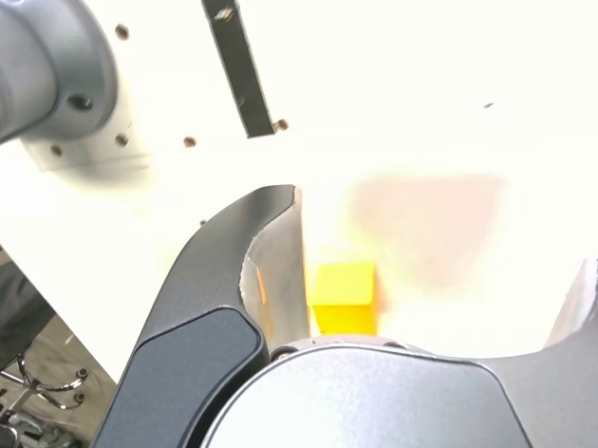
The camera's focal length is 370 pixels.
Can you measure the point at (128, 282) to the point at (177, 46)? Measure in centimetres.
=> ~22.4 cm
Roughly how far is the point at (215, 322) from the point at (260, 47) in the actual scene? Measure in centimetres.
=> ~17.0 cm
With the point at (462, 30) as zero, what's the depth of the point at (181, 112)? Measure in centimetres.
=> ~5.5 cm
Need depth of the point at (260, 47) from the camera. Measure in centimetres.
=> ~19.8 cm
